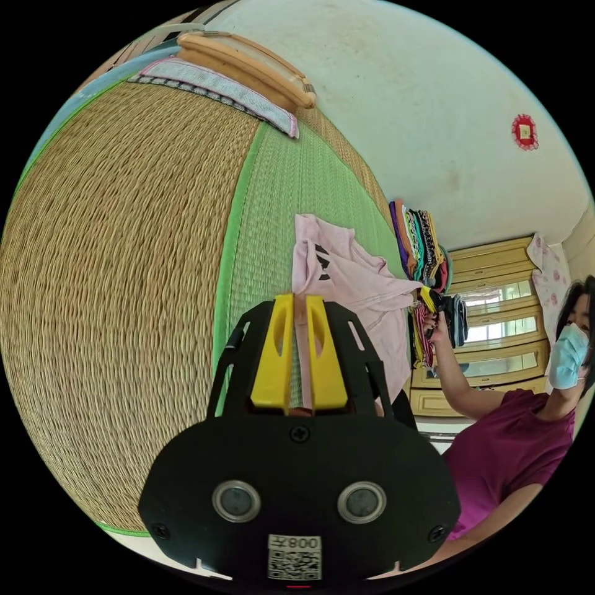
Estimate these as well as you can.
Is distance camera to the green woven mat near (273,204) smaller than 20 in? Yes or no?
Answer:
Yes
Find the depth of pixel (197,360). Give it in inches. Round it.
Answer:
6 in
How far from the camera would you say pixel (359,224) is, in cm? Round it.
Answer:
53 cm
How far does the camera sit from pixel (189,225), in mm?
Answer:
157 mm
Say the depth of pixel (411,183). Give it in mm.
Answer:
928 mm
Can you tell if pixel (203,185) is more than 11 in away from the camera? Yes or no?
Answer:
No
